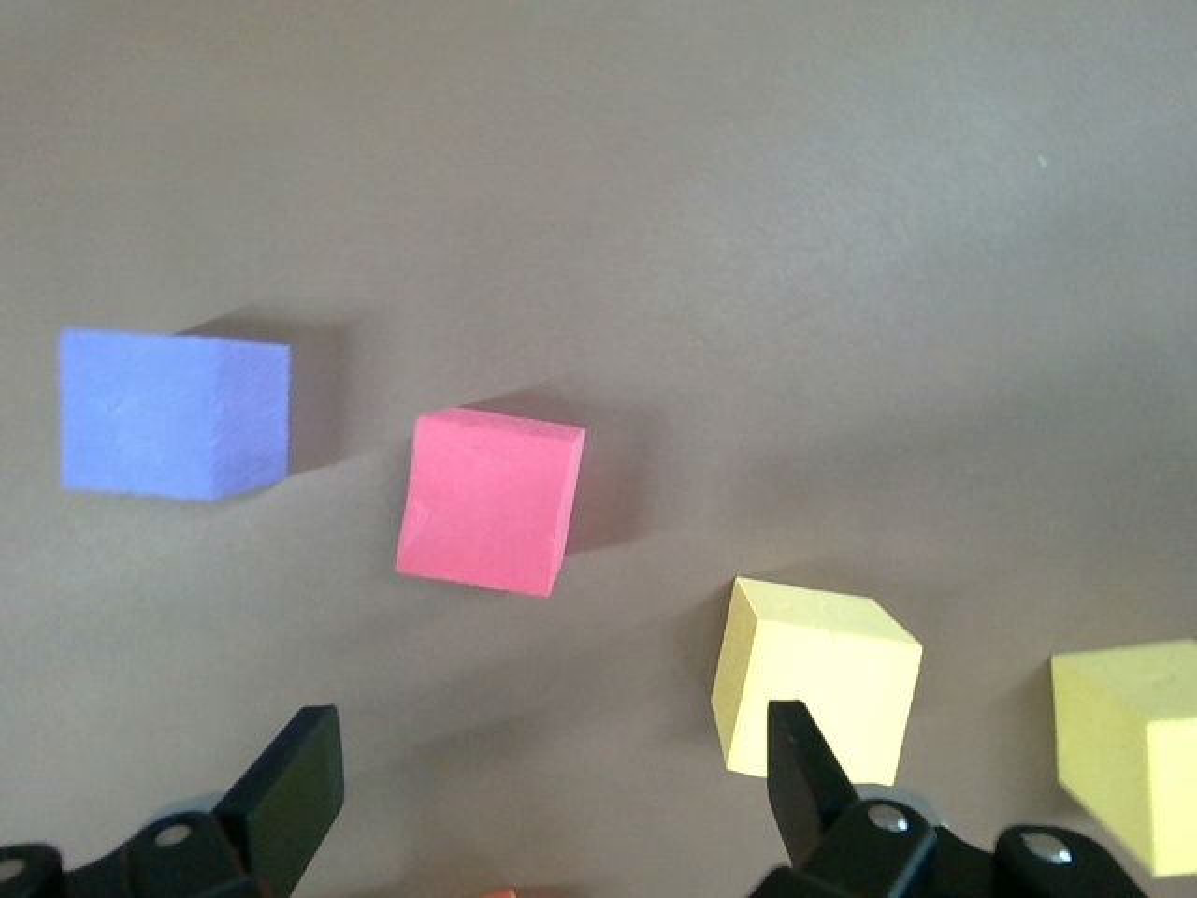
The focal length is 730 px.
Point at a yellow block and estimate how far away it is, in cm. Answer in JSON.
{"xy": [816, 678], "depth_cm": 26.8}
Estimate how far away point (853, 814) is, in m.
0.106
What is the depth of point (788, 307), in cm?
30.9
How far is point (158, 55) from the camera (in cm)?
31.3
